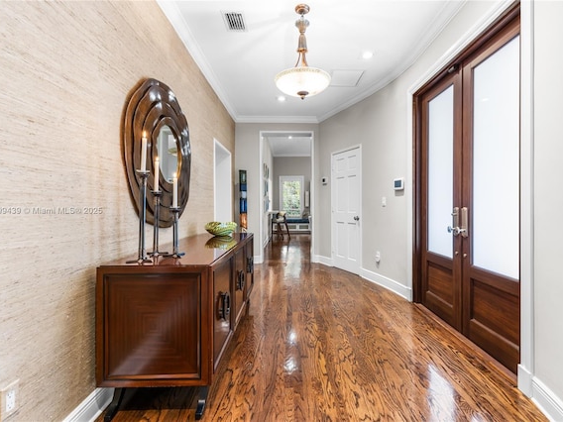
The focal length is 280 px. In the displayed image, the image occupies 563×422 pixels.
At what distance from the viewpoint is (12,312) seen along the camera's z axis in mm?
1027

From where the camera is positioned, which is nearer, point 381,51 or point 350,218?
point 381,51

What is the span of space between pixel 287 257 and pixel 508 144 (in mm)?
4343

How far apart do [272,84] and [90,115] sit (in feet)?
8.95

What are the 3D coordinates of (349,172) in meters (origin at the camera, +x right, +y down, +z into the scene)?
(1.08, -0.60, 4.40)

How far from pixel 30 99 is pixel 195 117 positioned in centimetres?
195

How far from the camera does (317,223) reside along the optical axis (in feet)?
17.0

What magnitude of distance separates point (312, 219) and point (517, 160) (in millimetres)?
3638

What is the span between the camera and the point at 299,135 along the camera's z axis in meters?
5.41

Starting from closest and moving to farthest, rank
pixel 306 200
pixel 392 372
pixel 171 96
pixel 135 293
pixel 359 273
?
1. pixel 135 293
2. pixel 392 372
3. pixel 171 96
4. pixel 359 273
5. pixel 306 200

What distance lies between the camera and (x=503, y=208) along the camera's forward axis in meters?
1.82

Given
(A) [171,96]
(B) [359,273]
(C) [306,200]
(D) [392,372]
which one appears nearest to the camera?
(D) [392,372]

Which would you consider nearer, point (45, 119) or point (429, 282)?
point (45, 119)

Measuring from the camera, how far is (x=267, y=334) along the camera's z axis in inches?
90.7

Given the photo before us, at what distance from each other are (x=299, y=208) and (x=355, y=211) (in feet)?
19.9

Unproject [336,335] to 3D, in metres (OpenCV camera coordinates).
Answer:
(0.45, 1.00, 2.25)

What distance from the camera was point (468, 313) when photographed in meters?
2.16

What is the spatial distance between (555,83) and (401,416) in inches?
71.2

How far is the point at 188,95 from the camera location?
275 cm

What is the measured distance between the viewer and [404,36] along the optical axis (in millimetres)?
2627

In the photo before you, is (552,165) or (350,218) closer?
(552,165)

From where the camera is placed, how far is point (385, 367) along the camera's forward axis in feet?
5.90

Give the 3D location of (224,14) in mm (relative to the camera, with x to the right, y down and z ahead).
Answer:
(-468, -1637, 2357)
